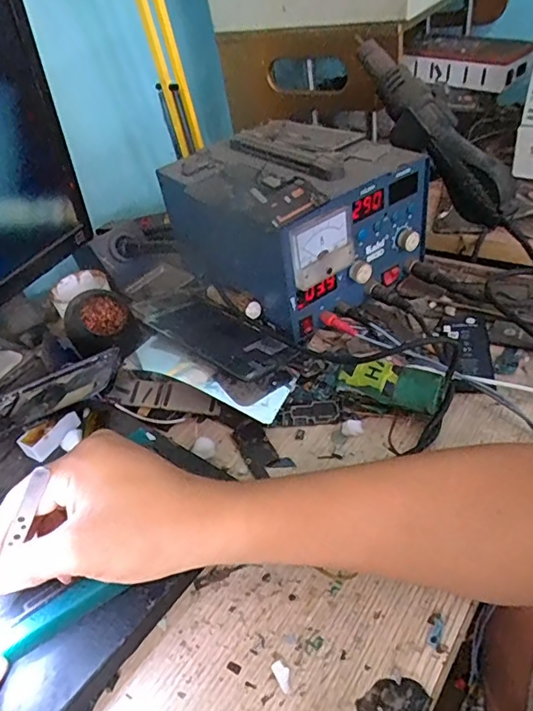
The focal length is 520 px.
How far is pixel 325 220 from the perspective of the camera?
44.8 centimetres

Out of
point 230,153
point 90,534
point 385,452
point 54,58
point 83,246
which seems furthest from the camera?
point 54,58

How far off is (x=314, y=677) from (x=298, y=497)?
106 mm

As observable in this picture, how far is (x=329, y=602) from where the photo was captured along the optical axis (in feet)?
1.087

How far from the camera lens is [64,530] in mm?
280

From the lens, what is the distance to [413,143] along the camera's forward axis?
530mm

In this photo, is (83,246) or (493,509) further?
(83,246)

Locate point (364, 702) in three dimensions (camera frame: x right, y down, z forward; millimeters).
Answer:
(54, 192, 287)

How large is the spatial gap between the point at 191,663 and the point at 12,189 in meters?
0.455

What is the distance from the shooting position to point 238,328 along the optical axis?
1.618 feet

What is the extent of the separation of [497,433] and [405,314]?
0.512 feet

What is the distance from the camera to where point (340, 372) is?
17.14 inches

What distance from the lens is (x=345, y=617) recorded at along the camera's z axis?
0.323 meters

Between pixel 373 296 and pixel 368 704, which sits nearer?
pixel 368 704

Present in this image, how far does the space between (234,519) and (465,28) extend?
104.4cm

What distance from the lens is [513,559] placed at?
28.3 centimetres

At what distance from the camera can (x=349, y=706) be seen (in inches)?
11.31

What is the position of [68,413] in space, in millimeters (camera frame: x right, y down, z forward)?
(-171, 50, 448)

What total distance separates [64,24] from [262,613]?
75.6cm

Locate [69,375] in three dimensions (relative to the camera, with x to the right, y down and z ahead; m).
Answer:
(-0.186, 0.019, 0.490)

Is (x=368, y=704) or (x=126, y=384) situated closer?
(x=368, y=704)

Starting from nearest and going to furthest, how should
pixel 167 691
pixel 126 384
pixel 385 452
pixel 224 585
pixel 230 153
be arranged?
pixel 167 691 < pixel 224 585 < pixel 385 452 < pixel 126 384 < pixel 230 153

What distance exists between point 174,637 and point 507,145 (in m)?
0.750
